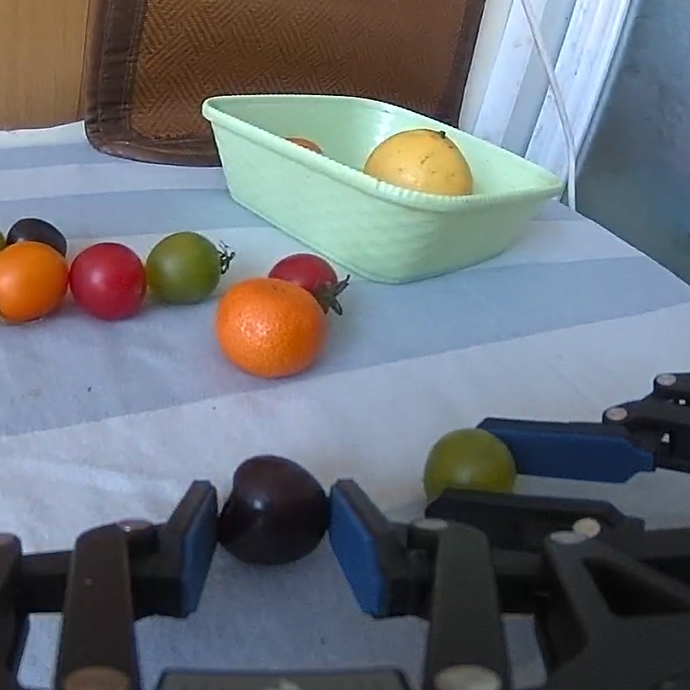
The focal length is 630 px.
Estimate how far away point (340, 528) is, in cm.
13.7
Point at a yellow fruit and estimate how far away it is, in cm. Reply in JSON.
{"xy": [422, 161], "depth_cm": 32.3}
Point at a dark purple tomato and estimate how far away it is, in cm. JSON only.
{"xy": [277, 514], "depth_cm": 14.5}
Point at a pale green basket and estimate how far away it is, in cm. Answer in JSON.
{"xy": [384, 233], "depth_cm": 28.0}
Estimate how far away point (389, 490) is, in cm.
19.2
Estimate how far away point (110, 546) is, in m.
0.095
